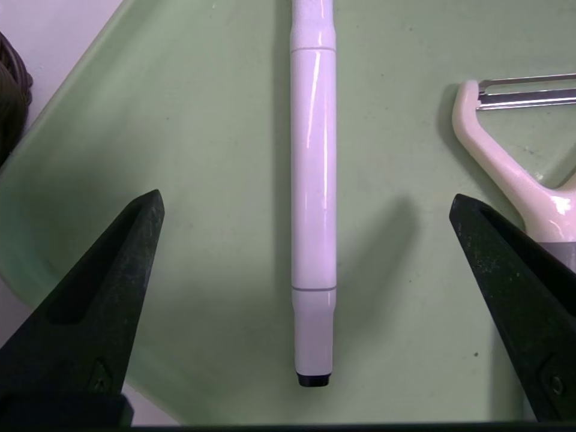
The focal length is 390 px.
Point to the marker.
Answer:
(314, 197)

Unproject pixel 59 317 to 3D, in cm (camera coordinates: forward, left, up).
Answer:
(7.5, 4.5, -2.0)

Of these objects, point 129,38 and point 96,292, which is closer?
point 96,292

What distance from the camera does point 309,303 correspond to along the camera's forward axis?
134mm

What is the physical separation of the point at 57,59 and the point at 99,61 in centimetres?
2.1

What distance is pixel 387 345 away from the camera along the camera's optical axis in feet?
0.494

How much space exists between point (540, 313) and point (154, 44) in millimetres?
145

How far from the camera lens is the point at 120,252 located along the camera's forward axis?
0.296 ft

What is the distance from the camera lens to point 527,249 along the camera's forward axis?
0.093 metres

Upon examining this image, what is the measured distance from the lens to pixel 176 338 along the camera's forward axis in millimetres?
151

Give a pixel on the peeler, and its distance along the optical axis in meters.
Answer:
(549,149), 0.144 meters

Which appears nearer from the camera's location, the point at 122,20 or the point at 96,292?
the point at 96,292

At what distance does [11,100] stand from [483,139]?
0.512 ft

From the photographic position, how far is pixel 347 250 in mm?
148

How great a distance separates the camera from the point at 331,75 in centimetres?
13.0

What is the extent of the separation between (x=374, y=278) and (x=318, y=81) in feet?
0.245

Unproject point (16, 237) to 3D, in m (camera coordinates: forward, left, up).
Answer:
(0.142, 0.102, -0.008)

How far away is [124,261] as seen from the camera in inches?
3.52
